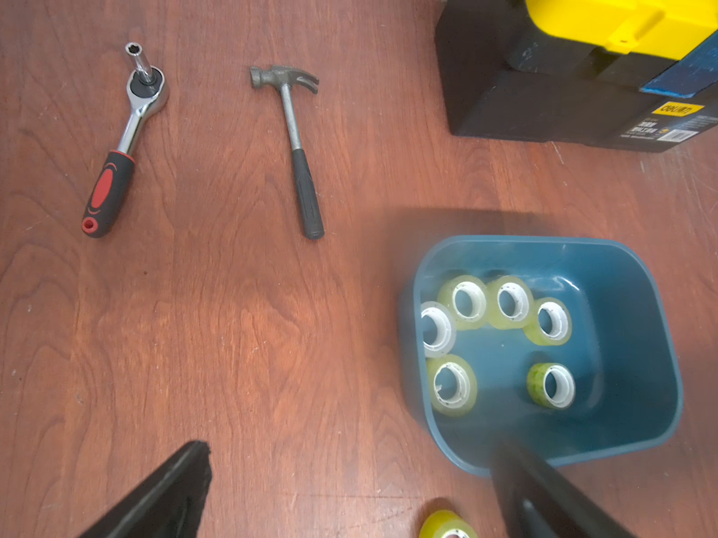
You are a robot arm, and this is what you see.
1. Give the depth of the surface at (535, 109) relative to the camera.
31.1 cm
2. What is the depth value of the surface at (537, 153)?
37.9 cm
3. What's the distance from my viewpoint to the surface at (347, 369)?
26.5 cm
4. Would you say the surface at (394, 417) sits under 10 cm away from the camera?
No
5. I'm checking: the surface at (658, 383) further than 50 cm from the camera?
No
